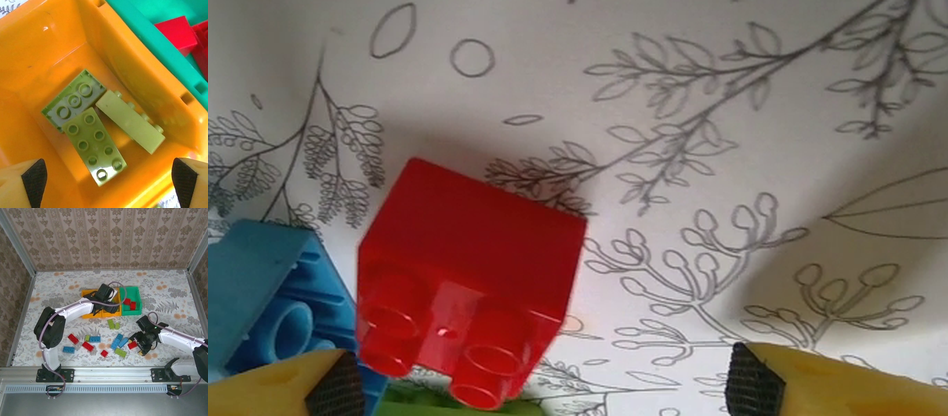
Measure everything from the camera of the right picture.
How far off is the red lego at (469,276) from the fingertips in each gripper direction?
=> left by 11 millimetres, up by 25 millimetres, back by 7 millimetres
